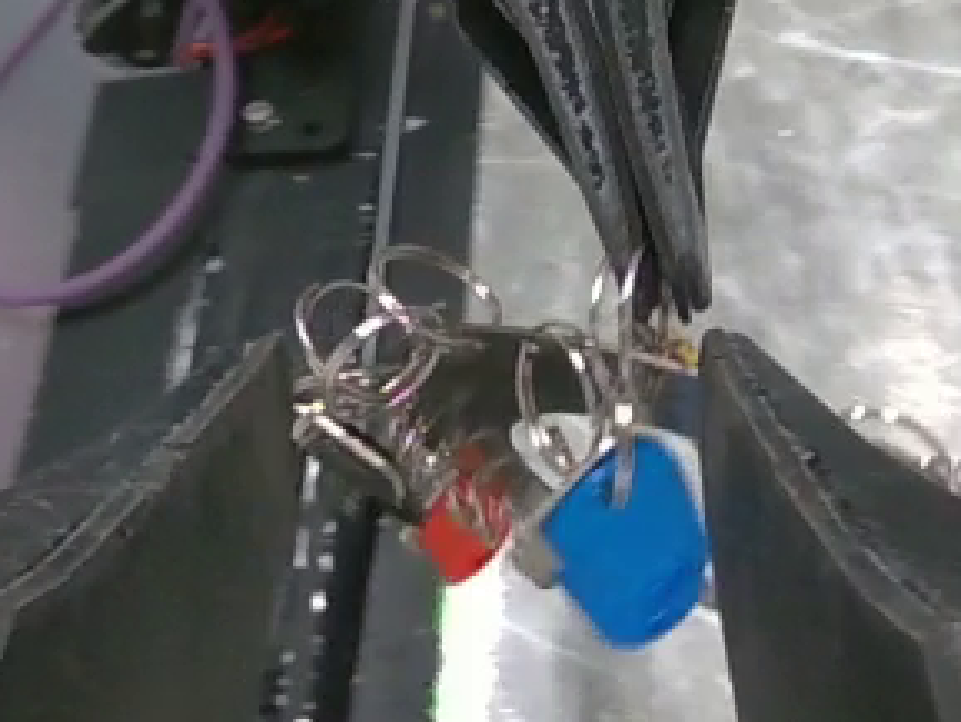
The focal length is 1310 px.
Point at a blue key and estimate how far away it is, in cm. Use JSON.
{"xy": [633, 560], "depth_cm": 18.2}
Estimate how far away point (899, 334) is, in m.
0.440
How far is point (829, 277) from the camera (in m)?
0.456
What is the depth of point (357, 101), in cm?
52.9
